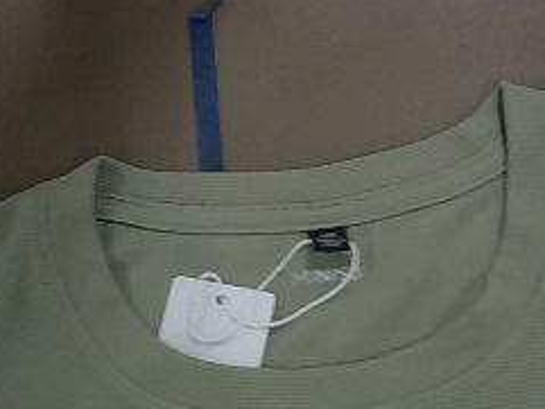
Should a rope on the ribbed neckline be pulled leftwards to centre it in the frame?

yes

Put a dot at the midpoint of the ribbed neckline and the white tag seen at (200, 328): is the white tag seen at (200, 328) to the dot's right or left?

left

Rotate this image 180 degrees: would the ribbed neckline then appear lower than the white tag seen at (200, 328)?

yes

